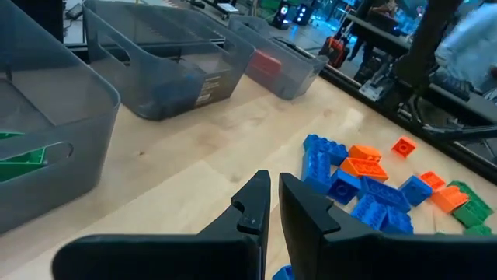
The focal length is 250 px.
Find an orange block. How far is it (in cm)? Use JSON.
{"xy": [359, 167], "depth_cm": 35.4}
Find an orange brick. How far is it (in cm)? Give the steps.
Position in the image: (366, 152)
Endpoints: (349, 150), (380, 155)
Size in the image = √((380 - 349)² + (155 - 150)²) = 31 px
Real size ≈ 5.1 cm
Distance = focal length · real size / size in the image = 250 · 5.1 / 31 = 41.1 cm
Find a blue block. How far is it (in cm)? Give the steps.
Position in the image: (345, 183)
Endpoints: (330, 180), (356, 194)
Size in the image = √((356 - 330)² + (194 - 180)²) = 30 px
Real size ≈ 3.6 cm
Distance = focal length · real size / size in the image = 250 · 3.6 / 30 = 30.0 cm
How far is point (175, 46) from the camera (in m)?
0.423
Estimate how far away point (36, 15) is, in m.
1.118
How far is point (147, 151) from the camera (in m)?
0.258
